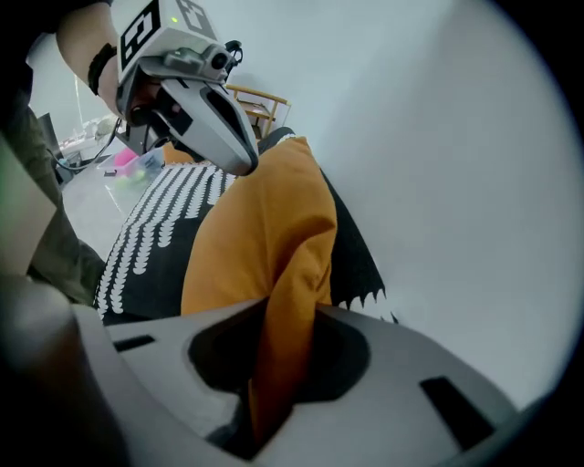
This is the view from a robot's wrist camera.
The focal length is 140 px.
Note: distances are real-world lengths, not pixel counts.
1. Give an estimate of the distance between the spot at <381, 152> and the spot at <405, 194>.
Approx. 8.3 cm
2. In the actual world, the spot at <404, 256> is how far from the spot at <365, 202>?
Approx. 10.8 cm
3. In this picture, how far from the camera is the spot at <190, 203>?
Approx. 46.7 cm
4. What depth does the camera see the spot at <381, 152> at?
Approx. 17.5 cm
5. What distance is the spot at <404, 256> from the camera at?
Approx. 14.2 cm
